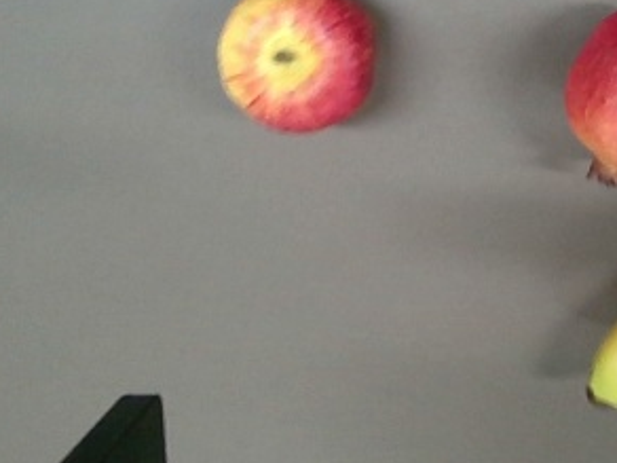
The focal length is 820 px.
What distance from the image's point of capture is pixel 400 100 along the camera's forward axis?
0.425m

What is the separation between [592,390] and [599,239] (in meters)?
0.078

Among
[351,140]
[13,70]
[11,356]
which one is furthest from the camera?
[11,356]

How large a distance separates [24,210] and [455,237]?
0.790 ft

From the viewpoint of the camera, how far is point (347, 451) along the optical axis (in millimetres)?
496

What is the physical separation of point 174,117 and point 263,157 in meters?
0.052

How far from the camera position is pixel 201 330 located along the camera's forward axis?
0.492 meters

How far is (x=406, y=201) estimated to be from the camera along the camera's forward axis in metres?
0.441

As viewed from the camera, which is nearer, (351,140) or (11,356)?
(351,140)

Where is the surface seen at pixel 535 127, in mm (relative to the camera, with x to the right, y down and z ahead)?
(118, -54, 413)

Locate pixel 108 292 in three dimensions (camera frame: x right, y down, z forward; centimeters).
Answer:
(-11.0, 3.3, 49.6)

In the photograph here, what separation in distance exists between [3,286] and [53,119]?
0.105 metres

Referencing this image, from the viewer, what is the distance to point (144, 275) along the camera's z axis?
19.24 inches

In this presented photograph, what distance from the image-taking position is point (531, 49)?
15.78 inches

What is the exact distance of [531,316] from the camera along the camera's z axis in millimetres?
446

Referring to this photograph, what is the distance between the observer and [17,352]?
52.1cm

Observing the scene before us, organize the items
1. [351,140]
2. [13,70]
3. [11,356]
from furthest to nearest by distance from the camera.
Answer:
[11,356]
[13,70]
[351,140]

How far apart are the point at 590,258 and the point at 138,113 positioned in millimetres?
256

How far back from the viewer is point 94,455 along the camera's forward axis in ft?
0.458

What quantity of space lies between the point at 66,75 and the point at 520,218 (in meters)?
0.256

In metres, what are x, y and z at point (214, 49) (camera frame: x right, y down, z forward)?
(-0.048, -0.096, 0.438)
